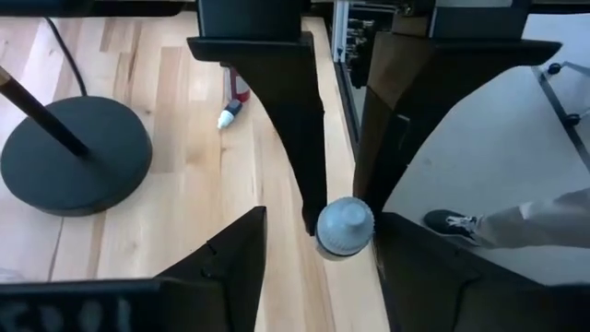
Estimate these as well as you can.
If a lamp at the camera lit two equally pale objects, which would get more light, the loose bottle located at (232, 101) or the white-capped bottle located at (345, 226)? The white-capped bottle.
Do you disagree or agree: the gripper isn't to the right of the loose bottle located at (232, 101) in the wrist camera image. Disagree.
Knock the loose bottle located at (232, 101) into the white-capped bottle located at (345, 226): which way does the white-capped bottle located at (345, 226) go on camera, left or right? Right.
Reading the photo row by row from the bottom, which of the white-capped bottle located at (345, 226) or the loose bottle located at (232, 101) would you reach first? The white-capped bottle.
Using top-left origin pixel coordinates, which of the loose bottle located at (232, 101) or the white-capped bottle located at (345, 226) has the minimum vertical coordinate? The loose bottle.
